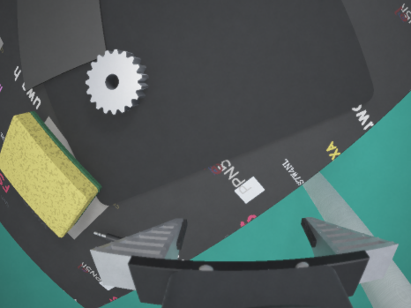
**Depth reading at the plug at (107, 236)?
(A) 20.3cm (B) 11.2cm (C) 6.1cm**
A

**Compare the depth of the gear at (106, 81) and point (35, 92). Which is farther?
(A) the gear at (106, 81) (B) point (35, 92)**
B

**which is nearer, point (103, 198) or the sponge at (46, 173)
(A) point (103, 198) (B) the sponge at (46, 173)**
B

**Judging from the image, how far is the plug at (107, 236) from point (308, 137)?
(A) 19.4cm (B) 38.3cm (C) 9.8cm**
A

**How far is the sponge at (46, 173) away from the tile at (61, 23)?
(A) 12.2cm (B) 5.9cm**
A

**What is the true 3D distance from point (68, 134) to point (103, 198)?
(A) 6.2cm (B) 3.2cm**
A

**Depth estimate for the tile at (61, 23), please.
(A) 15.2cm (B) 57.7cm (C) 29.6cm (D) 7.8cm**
A

